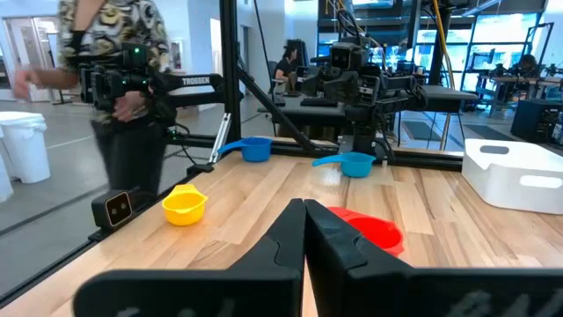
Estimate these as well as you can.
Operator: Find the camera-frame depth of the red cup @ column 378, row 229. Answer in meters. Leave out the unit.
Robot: 0.382
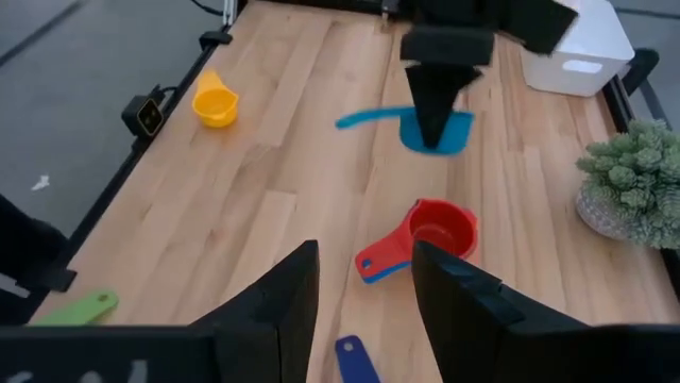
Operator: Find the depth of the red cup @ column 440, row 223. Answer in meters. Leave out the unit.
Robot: 0.428
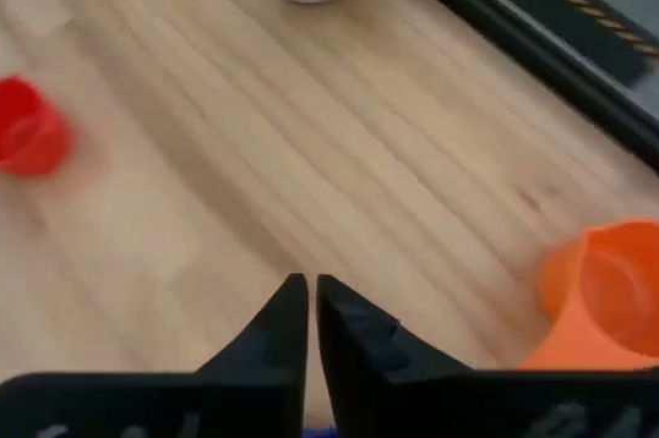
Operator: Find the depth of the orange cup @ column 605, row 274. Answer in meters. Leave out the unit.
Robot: 0.285
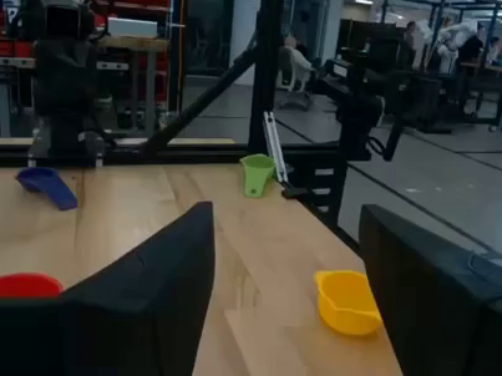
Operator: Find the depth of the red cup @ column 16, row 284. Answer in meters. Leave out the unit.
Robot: 0.333
